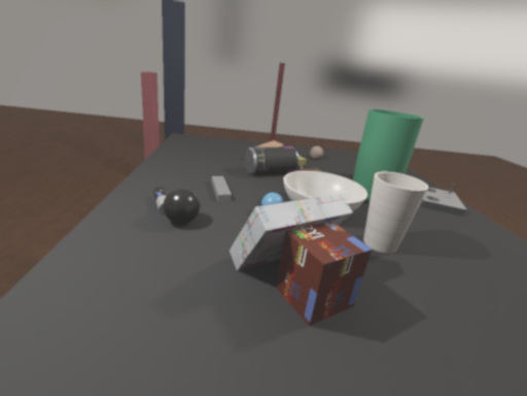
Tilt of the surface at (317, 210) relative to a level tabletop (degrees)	30°
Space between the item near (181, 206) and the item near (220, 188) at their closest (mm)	73 millimeters
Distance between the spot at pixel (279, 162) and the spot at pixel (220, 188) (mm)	184 millimeters
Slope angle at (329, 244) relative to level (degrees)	0°
